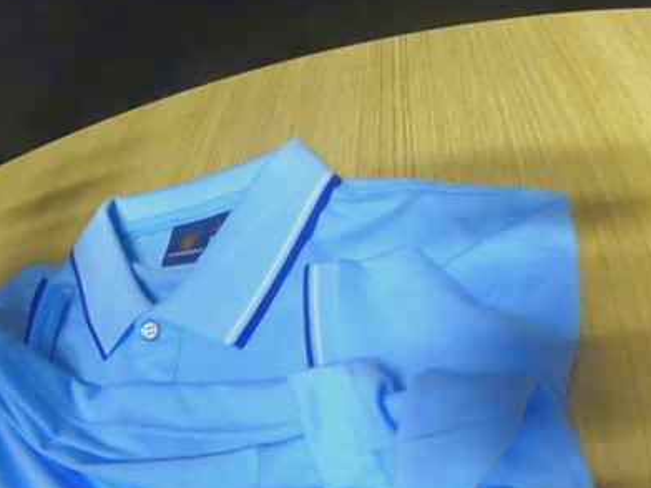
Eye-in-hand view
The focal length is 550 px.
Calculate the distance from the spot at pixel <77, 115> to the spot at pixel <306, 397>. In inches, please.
approximately 14.6 inches
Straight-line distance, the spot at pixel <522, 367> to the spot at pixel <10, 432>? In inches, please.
approximately 9.1 inches
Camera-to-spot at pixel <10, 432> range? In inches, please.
approximately 8.3 inches
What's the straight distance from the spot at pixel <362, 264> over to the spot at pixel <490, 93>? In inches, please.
approximately 5.7 inches
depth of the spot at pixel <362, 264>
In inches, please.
approximately 8.6 inches
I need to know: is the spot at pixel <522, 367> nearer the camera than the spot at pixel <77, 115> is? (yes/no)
yes
